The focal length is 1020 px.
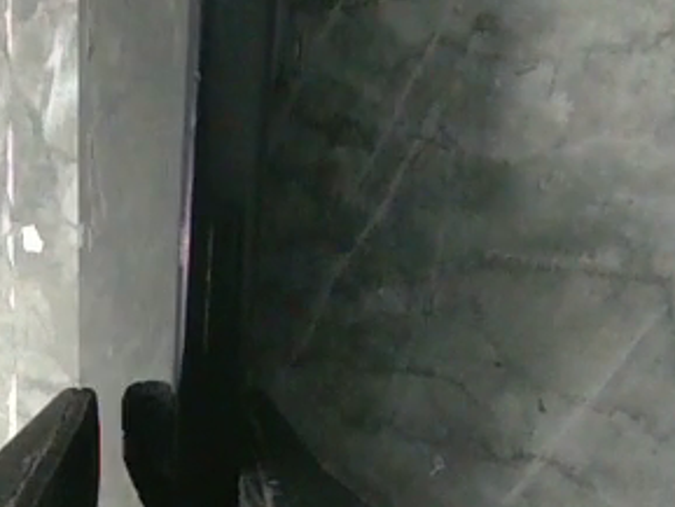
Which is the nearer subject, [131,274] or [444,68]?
[444,68]

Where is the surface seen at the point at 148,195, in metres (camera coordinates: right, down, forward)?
(-0.024, -0.007, 0.126)

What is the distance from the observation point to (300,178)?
0.431ft

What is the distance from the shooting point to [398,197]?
120 mm

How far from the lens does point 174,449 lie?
0.119 metres

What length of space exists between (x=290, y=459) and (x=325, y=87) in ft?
0.147

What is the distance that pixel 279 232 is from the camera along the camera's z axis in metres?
0.137

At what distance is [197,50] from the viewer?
4.08 inches

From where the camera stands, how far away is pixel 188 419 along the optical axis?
0.116 m

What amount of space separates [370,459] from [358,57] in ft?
0.169

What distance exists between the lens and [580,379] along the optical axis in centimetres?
10.8

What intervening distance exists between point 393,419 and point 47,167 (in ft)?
0.296

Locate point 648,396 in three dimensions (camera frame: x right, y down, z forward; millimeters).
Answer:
(30, 14, 103)

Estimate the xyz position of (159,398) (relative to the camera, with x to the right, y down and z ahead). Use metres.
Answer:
(-0.022, 0.018, 0.123)

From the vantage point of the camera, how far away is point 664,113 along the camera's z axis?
0.096 meters

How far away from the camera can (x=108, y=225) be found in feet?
0.500

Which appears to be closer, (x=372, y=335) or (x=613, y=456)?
(x=613, y=456)

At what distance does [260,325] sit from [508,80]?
0.055m

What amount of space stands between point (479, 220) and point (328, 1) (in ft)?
0.106

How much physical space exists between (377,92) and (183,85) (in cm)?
2.4
